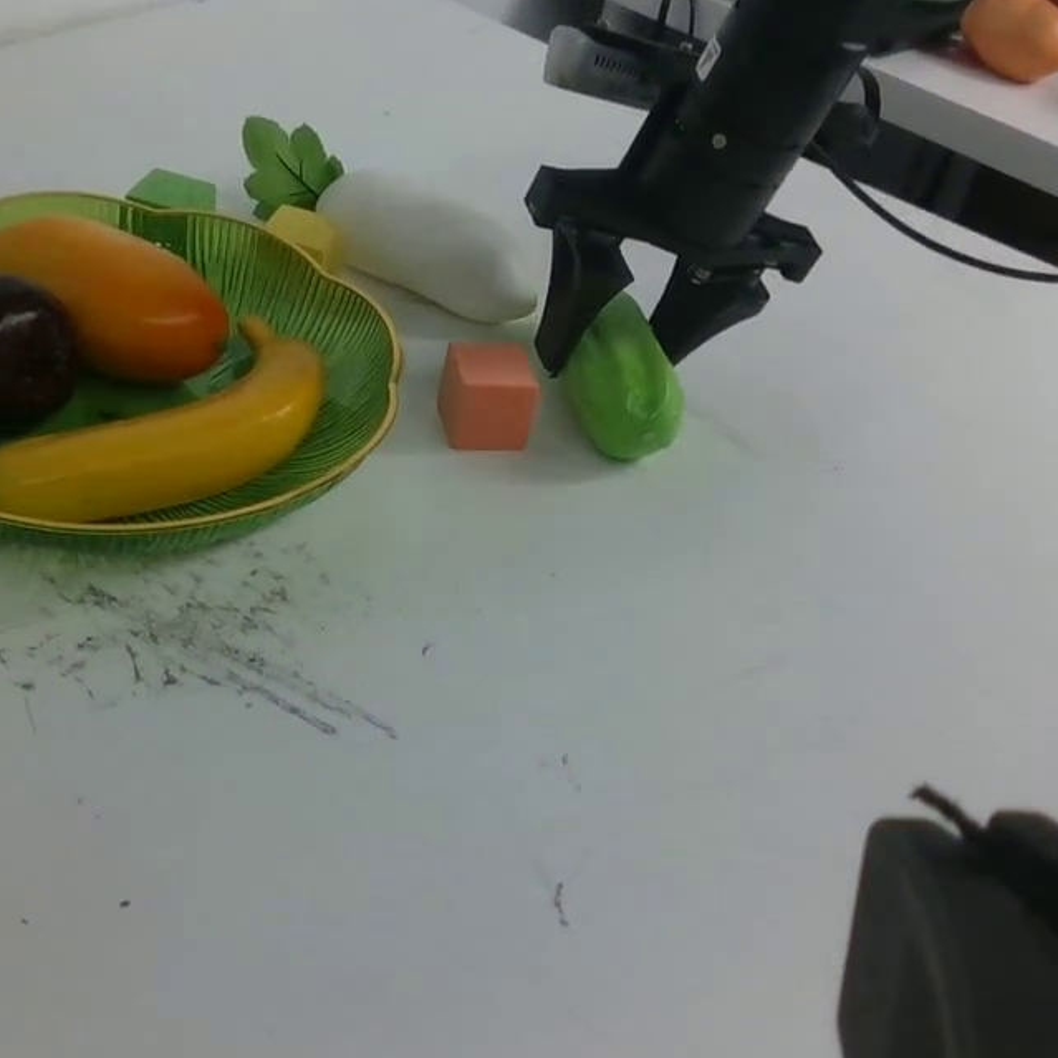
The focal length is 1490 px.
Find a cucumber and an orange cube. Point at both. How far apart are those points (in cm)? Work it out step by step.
Cucumber: pixel (623, 389), depth ≈ 62.5 cm
Orange cube: pixel (490, 384), depth ≈ 61.6 cm
Offset across the image ≈ 5.6 cm
Depth offset = 62.5 − 61.6 = 0.9 cm
Total distance = √(offset across the image² + depth offset²) = √(5.6² + 0.9²) = 5.7 cm
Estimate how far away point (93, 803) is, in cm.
46.5
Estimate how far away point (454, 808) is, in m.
0.481
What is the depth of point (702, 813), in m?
0.493
